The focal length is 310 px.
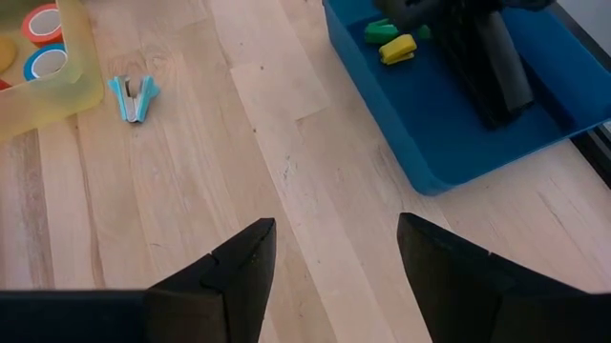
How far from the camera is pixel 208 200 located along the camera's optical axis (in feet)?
1.05

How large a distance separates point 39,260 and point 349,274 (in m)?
0.31

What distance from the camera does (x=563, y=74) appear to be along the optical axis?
0.976ft

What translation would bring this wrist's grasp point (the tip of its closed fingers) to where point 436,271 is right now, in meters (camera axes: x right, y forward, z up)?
(0.023, -0.030, -0.007)

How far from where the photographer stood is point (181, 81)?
374 mm

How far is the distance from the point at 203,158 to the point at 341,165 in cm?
14.9

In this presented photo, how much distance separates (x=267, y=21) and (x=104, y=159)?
0.26 m

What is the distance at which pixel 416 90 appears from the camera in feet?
1.15

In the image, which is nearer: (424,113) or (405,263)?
(405,263)

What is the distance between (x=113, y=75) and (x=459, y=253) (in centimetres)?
43.9

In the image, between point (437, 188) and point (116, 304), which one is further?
point (437, 188)

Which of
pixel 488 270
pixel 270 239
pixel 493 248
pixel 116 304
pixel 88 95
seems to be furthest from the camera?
pixel 88 95

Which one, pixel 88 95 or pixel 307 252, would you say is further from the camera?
pixel 88 95

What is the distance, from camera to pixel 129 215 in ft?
1.05

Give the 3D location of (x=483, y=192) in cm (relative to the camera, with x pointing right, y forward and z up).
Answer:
(17.6, 30.5, -2.0)

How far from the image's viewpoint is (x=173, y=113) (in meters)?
0.36

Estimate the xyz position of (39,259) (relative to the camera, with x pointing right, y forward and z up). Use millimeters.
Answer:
(-268, 308, -88)

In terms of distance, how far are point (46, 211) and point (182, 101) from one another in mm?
185

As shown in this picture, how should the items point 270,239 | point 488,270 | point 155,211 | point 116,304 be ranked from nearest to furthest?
point 116,304 < point 488,270 < point 270,239 < point 155,211

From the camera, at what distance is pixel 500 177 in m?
0.31

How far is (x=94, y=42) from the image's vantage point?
40.3 centimetres

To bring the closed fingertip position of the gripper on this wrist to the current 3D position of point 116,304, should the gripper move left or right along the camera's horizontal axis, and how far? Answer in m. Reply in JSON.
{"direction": "left", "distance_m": 0.032}

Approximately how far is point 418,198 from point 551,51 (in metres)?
0.19

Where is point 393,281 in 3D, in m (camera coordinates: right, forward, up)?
(0.080, 0.282, -0.100)

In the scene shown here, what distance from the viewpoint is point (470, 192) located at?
0.31 meters

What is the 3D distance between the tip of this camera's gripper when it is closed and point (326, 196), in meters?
0.20

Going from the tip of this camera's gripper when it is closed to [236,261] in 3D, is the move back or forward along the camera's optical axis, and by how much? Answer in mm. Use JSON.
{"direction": "back", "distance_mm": 40}
